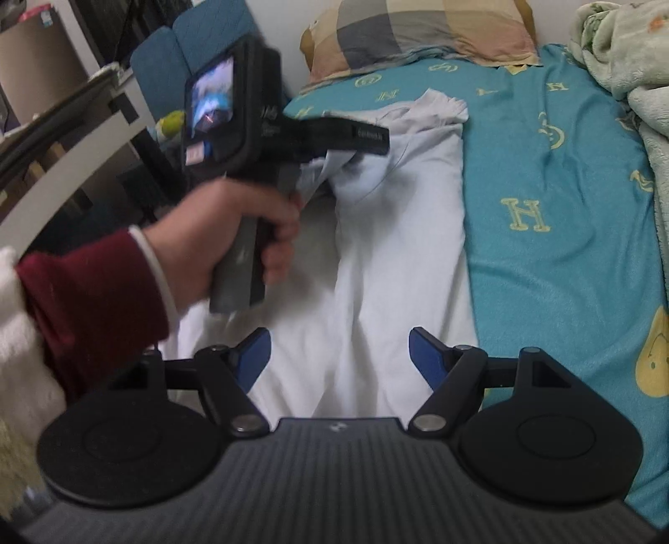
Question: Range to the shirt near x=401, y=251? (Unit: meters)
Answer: 0.242m

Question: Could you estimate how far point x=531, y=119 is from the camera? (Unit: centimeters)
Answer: 38.4cm

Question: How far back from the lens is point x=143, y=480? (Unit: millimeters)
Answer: 34mm

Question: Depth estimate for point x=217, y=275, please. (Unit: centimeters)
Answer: 20.1cm

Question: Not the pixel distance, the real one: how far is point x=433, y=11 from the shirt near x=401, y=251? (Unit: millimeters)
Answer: 882mm

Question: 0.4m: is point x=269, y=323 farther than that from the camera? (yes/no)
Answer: No

